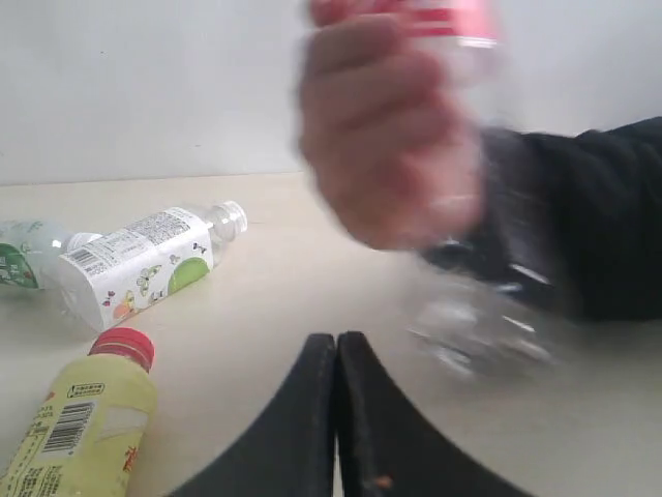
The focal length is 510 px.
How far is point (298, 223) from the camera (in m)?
0.57
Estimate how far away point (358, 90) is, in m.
0.18
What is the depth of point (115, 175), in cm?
69.2
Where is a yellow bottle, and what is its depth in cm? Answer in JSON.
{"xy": [79, 447], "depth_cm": 25.6}
